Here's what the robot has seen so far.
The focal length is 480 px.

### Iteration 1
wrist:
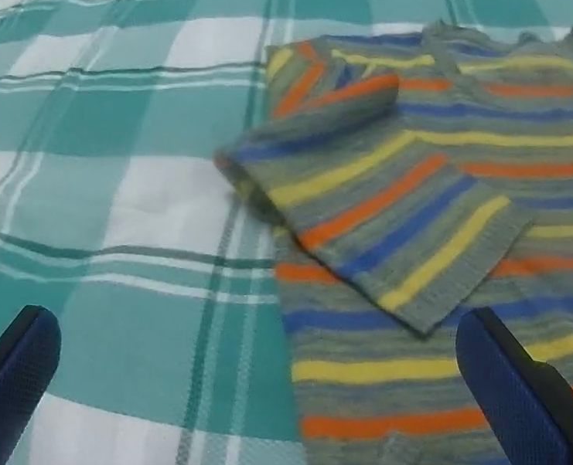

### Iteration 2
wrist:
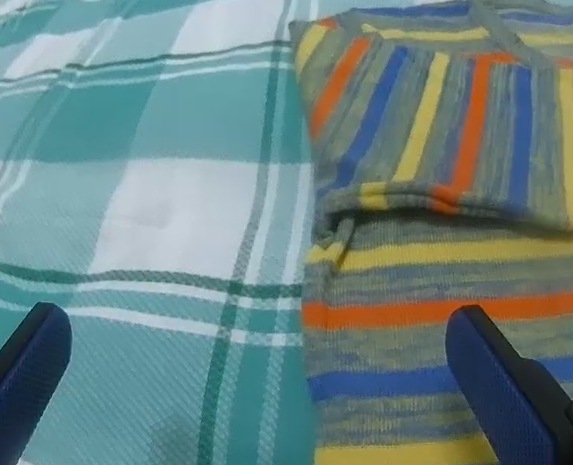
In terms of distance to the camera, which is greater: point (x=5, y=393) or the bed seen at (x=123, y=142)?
the bed seen at (x=123, y=142)

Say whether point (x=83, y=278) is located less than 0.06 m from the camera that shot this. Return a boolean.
false

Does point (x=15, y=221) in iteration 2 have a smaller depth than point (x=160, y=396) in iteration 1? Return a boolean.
true

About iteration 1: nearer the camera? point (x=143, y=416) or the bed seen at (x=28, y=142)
point (x=143, y=416)

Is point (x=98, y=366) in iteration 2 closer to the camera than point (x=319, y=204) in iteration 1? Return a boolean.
true

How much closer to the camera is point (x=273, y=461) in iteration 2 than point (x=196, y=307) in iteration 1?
0.118 m

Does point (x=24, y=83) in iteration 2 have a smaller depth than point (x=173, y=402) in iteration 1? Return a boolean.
false

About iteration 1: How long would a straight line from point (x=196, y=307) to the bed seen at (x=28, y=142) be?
0.190 m

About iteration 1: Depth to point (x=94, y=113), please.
0.318 m

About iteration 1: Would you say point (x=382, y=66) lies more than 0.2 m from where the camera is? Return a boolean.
true

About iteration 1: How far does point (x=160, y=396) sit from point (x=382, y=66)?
0.258 m

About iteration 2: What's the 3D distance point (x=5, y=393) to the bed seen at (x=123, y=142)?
0.136 m

